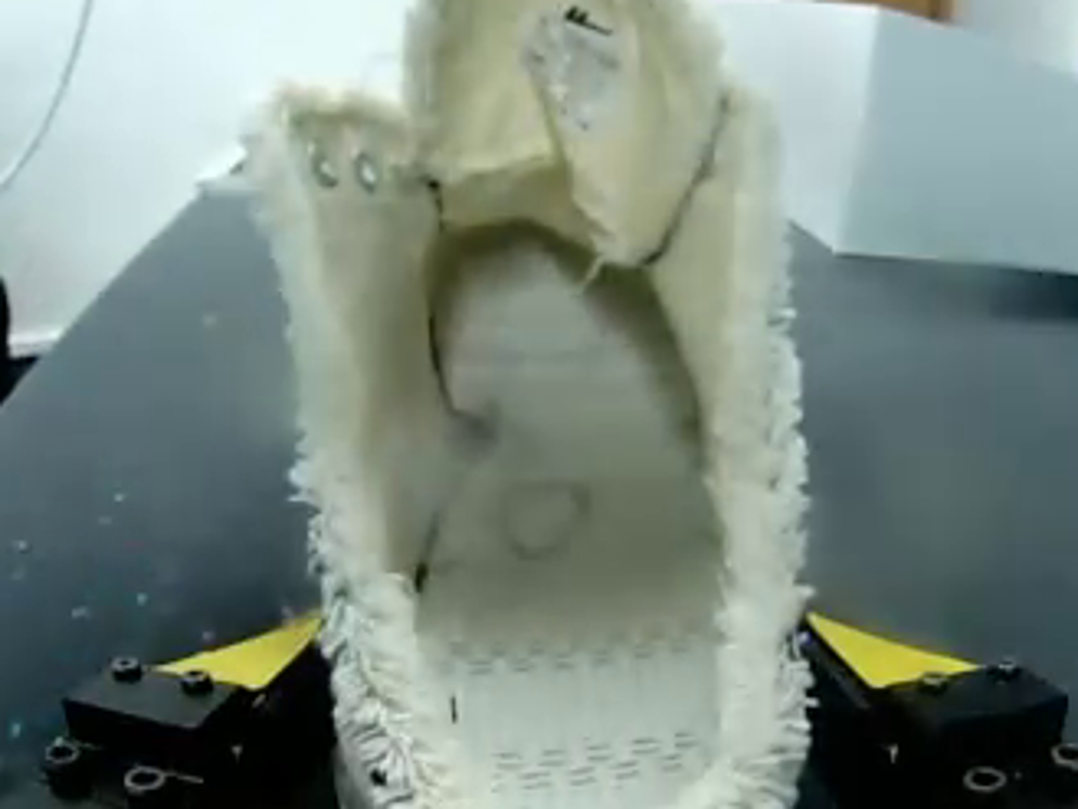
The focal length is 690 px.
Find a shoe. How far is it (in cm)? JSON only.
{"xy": [486, 584], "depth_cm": 12.4}
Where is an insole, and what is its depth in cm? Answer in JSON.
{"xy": [529, 650], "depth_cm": 11.1}
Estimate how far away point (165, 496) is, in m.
0.160
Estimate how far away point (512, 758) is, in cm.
9.1
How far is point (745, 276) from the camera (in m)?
0.106
